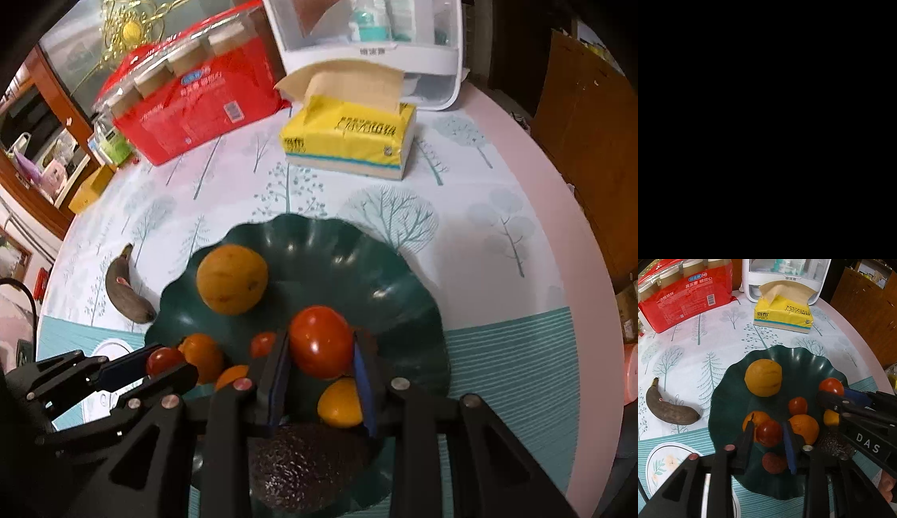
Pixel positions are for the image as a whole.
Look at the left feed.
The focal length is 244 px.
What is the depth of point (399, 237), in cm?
19.6
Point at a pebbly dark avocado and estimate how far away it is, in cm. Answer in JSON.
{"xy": [303, 466], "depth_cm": 9.2}
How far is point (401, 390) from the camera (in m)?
0.07
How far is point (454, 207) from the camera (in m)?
0.20
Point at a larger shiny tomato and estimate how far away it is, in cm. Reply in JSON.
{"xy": [321, 341], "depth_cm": 10.3}
